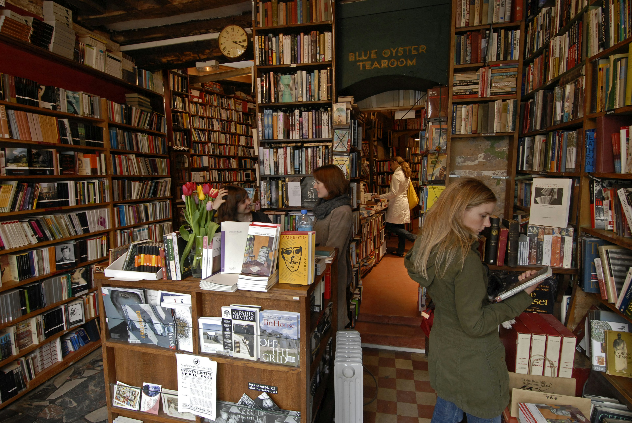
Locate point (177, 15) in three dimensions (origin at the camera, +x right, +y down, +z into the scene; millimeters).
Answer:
(-1636, -2324, 3701)

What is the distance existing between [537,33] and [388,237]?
16.6 feet

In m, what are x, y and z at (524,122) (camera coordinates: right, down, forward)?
(1.77, -0.76, 2.66)

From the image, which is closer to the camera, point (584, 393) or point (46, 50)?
point (584, 393)

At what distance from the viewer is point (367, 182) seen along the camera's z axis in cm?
570

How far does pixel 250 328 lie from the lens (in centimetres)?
144

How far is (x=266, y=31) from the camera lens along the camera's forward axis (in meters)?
3.26

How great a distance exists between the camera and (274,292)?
1382 millimetres

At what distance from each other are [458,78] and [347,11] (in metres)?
1.32

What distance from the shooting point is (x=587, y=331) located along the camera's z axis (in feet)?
6.03

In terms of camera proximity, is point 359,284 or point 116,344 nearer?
point 116,344

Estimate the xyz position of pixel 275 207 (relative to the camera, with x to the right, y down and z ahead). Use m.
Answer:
(-0.45, -0.05, 3.48)

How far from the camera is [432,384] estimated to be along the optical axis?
146cm

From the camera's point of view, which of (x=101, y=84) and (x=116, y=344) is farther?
(x=101, y=84)

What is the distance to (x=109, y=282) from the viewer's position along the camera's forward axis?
1594 mm

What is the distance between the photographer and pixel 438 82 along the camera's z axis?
3041mm

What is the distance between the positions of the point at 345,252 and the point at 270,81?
201 centimetres

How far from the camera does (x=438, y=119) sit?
2951mm

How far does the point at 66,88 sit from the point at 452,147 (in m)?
3.83

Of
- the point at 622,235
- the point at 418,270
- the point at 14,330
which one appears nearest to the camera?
the point at 418,270

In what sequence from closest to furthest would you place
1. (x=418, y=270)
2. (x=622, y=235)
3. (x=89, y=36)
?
(x=418, y=270) → (x=622, y=235) → (x=89, y=36)

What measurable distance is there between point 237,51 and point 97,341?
336cm

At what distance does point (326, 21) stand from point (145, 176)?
284 centimetres
